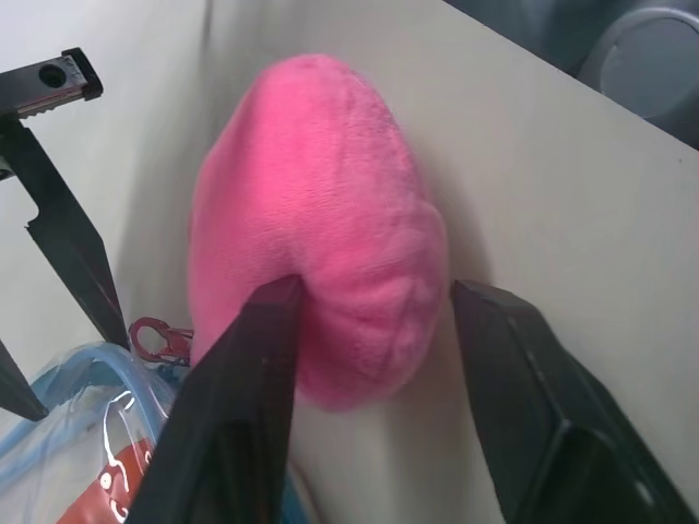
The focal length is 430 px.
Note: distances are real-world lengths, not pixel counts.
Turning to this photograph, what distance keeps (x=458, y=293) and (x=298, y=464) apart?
0.313ft

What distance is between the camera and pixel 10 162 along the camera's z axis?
0.141 metres

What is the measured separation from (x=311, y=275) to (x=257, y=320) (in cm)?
2.3

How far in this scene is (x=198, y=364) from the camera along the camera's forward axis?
0.226 feet

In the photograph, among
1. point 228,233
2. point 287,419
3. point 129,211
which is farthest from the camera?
point 129,211

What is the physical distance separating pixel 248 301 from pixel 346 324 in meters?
0.024

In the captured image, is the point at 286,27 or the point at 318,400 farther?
the point at 286,27

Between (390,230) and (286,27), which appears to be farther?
(286,27)

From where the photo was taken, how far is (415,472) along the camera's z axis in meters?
0.129

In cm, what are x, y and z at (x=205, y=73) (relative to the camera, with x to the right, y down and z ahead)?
(-9.8, -13.0, 29.1)

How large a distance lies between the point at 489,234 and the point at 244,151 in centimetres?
8.8

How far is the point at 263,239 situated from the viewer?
3.89 inches

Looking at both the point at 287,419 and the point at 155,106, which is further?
the point at 155,106

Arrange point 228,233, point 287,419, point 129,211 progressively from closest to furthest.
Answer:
point 287,419 < point 228,233 < point 129,211

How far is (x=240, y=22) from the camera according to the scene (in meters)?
0.298

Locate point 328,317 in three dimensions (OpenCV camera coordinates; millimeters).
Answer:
(-5, 12, 95)

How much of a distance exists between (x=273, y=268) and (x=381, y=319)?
0.092 ft

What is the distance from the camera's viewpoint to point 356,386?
0.307ft

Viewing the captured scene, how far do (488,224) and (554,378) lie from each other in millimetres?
96

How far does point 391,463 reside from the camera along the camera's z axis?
0.134 m

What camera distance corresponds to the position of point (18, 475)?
0.182 m

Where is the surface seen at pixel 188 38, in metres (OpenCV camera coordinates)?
(-0.121, -0.170, 0.322)

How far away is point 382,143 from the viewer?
0.097 m
